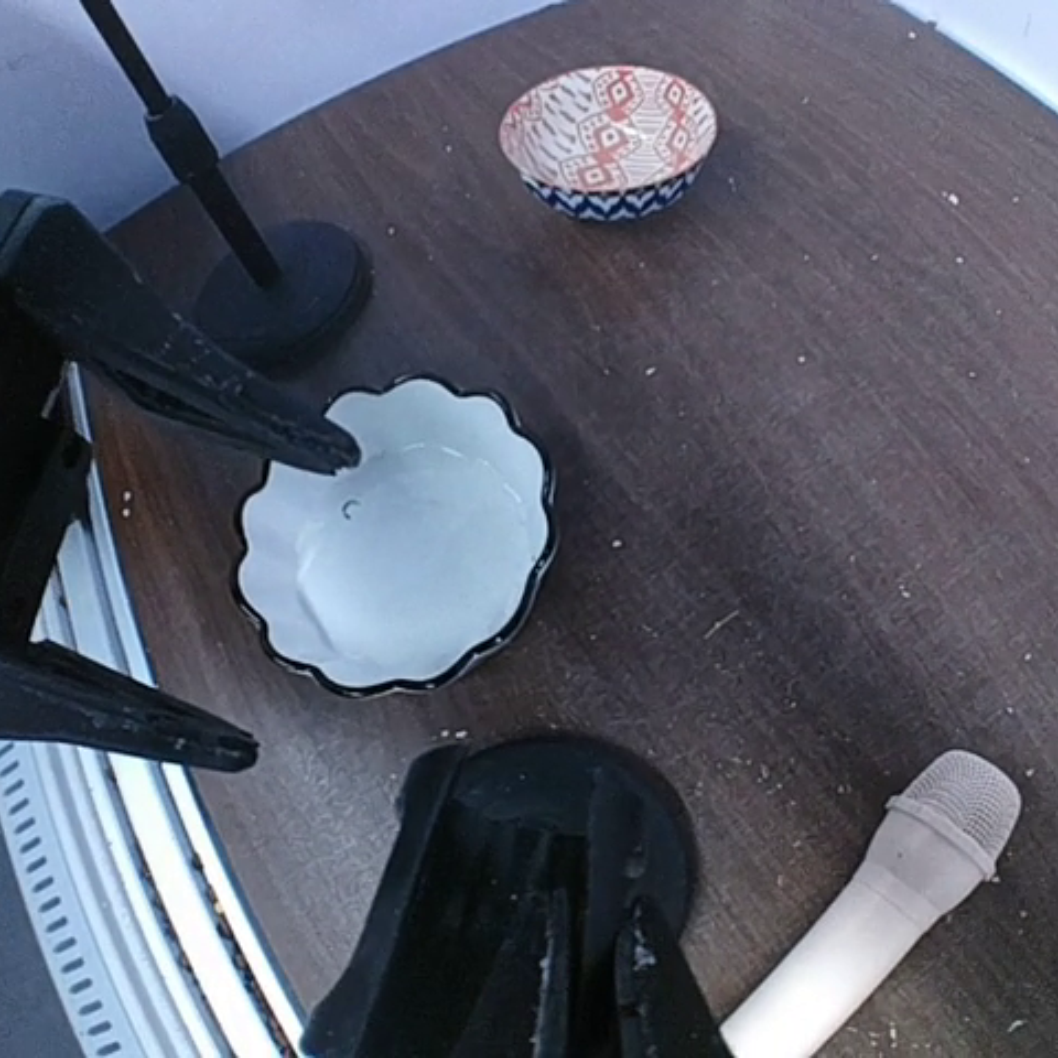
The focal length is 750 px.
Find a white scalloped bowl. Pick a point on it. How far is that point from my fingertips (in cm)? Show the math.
Where the fingertips would meet: at (594, 923), depth ≈ 9.2 cm
White scalloped bowl: at (395, 563), depth ≈ 32.5 cm
Ahead = object depth − fingertip depth = 32.5 − 9.2 = 23.3 cm
Right of the fingertips ≈ -8.4 cm
Down from the fingertips ≈ -3.7 cm
Straight-line distance = √(ahead² + right² + down²) = √(23.3² + (-8.4)² + (-3.7)²) = 25.0 cm
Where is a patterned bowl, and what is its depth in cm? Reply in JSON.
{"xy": [609, 133], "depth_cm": 41.2}
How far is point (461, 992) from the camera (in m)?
0.083
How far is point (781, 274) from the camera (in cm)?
38.1
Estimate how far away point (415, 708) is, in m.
0.305
